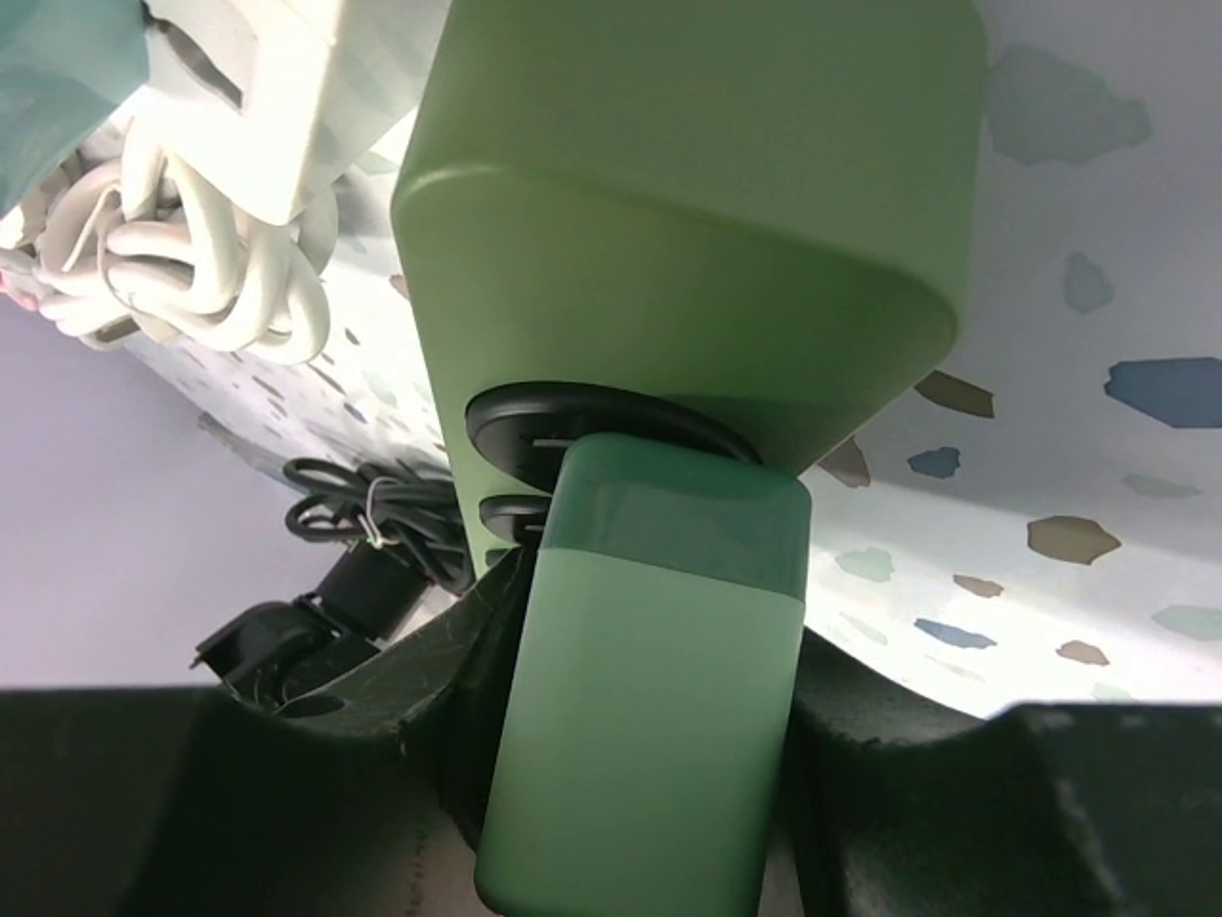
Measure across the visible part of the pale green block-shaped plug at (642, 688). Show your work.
Actual size ≈ 2.9 cm
Edge pixels: (514, 667), (789, 713)
Size in pixels = √((789 − 514)² + (713 − 667)²) = 279 px
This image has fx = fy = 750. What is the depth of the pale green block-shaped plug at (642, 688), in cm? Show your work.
Distance from the camera = focal length × actual size ÷ size in pixels = 750 × 2.9 ÷ 279 = 7.8 cm
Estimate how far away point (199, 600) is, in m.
0.728
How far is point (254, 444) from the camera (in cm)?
64.3
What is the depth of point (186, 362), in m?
0.476
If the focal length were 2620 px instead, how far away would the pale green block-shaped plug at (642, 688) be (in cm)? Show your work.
Distance from the camera = focal length × actual size ÷ size in pixels = 2620 × 2.9 ÷ 279 = 27.2 cm
